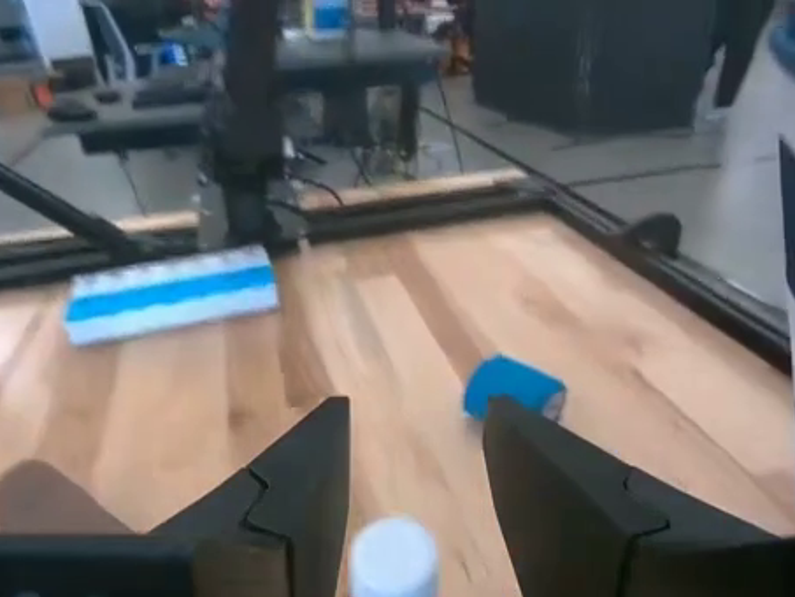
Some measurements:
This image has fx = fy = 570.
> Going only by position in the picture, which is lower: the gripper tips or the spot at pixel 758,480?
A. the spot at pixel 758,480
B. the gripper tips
A
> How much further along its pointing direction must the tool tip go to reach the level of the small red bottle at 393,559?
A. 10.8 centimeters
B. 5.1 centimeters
B
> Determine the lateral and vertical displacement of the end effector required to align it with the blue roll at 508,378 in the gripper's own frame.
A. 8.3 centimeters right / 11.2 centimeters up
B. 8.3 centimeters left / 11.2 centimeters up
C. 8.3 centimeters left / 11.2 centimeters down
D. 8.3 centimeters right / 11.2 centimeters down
D
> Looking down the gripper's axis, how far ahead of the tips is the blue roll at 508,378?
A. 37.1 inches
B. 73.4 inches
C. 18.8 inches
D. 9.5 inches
D
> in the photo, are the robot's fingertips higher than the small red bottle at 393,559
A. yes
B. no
A
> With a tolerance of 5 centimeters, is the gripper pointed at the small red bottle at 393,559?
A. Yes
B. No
B
